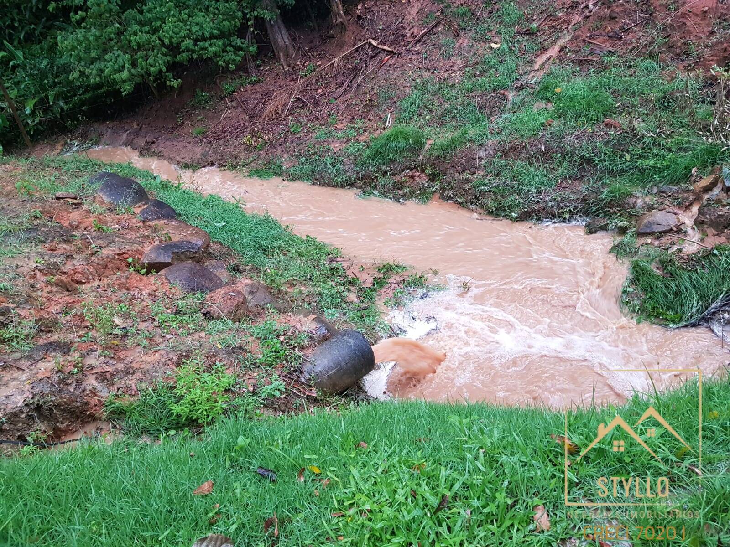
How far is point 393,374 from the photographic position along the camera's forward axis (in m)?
4.81

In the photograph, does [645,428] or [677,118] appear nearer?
[645,428]

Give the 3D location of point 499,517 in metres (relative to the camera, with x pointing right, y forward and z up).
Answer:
(0.56, 2.01, -1.01)

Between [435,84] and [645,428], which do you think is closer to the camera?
[645,428]

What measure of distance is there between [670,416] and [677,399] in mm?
247

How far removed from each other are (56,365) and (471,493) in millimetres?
3148

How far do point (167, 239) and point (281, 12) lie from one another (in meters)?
10.6

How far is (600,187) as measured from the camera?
7.66 metres

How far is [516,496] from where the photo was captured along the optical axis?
211cm

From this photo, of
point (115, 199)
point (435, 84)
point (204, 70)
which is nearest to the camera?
point (115, 199)

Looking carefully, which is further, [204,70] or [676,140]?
[204,70]

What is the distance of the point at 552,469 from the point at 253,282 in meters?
4.15

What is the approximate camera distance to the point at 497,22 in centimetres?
1125

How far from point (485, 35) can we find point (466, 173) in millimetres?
4472

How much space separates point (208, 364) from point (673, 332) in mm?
4722

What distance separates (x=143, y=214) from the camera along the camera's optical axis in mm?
6668

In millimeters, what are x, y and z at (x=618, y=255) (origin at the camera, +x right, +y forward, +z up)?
(3356, 6445, 239)

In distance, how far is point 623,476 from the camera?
2.16m

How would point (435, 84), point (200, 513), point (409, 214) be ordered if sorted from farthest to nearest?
point (435, 84) > point (409, 214) > point (200, 513)

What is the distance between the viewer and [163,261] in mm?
5387

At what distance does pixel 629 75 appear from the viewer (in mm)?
8836

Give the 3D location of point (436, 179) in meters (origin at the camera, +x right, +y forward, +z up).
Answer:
(1.34, 9.05, 1.75)

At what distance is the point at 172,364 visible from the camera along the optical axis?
12.8ft
